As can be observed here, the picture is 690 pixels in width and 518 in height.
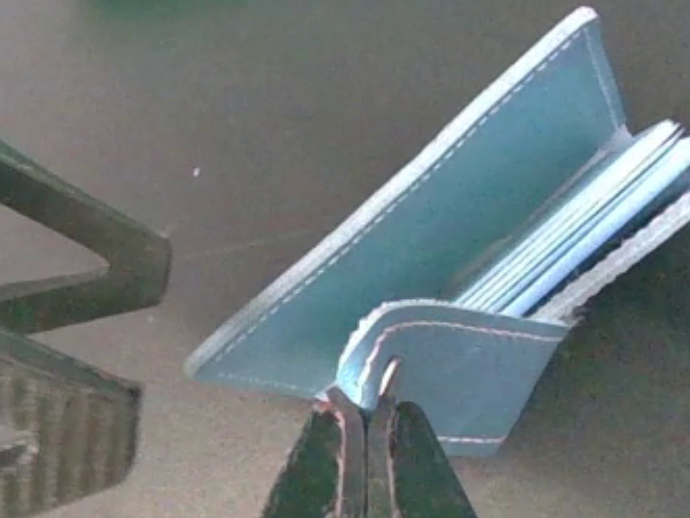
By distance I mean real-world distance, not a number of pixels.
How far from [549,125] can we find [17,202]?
0.388 feet

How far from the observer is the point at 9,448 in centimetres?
12.6

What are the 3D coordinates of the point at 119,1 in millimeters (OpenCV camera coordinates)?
(-89, -102, 313)

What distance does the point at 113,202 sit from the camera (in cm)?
28.3

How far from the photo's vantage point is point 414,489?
0.076 meters

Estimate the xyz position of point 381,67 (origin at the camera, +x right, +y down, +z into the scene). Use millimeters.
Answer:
(11, -60, 249)

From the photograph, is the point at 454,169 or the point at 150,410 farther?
the point at 150,410

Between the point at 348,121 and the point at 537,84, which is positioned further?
the point at 348,121

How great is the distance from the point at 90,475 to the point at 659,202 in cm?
10.3

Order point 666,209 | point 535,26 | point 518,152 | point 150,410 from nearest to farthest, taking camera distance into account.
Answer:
point 666,209 → point 518,152 → point 535,26 → point 150,410

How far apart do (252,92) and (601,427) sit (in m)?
0.151

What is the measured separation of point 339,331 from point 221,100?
0.444 feet

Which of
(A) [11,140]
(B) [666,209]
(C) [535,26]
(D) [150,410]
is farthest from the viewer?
(A) [11,140]

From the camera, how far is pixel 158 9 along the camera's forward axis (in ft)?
0.986

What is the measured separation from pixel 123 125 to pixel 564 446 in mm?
186

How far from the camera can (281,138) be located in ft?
0.849

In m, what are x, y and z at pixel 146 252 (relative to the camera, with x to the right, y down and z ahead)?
(-0.046, -0.002, 0.191)

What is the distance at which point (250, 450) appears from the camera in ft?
0.767

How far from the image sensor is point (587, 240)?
0.139m

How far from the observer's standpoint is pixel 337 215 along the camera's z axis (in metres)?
0.242

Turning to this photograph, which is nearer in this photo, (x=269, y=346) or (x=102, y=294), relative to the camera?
(x=269, y=346)

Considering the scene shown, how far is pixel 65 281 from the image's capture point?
0.192 m
